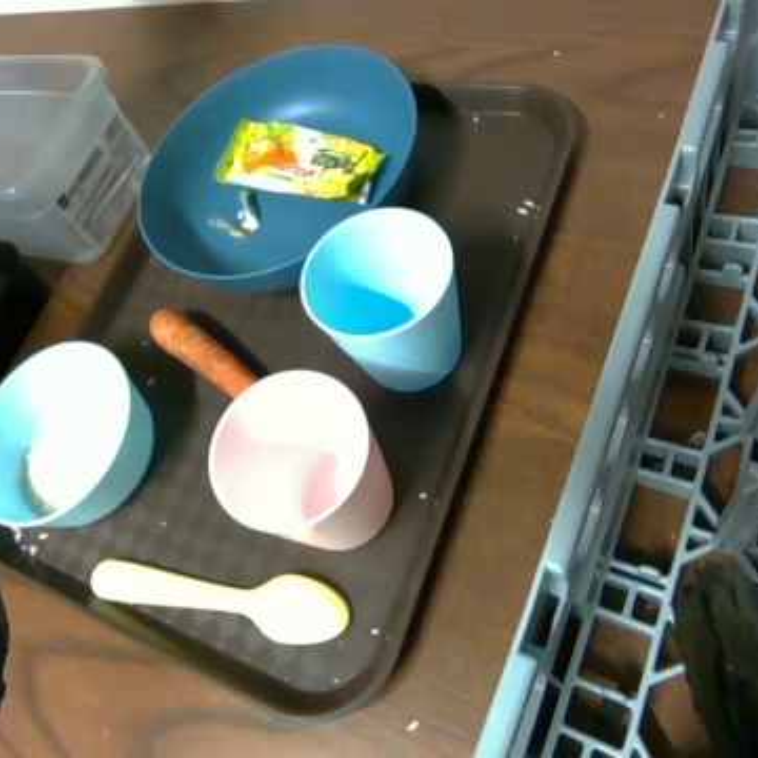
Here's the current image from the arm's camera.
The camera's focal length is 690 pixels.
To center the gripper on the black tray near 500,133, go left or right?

right

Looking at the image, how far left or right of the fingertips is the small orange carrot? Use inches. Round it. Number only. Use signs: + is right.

-4

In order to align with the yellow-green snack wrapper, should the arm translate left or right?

left

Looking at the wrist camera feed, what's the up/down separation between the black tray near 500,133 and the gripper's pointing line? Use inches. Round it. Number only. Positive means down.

-1

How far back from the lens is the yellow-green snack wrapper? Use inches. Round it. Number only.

19

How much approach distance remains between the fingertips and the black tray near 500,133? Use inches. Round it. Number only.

16

